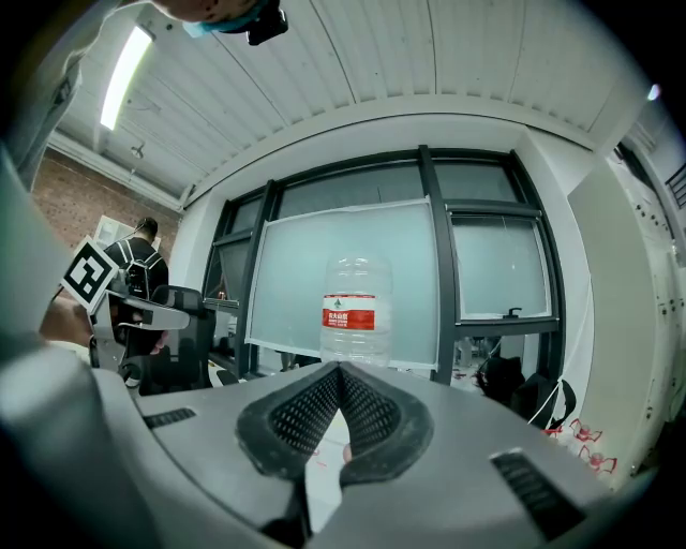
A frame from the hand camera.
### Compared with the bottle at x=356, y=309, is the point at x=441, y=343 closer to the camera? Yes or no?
no

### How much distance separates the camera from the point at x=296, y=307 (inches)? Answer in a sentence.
The range from the camera to the point at x=296, y=307 is 50 inches.

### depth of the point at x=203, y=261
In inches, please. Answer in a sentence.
Along the camera's viewing axis, the point at x=203, y=261 is 65 inches out.

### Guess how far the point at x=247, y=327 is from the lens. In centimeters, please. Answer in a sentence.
In this image, the depth of the point at x=247, y=327 is roughly 135 centimeters.

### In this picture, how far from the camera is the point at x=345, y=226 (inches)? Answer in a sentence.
From the lens, the point at x=345, y=226 is about 49 inches away.

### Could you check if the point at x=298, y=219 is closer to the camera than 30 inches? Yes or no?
no

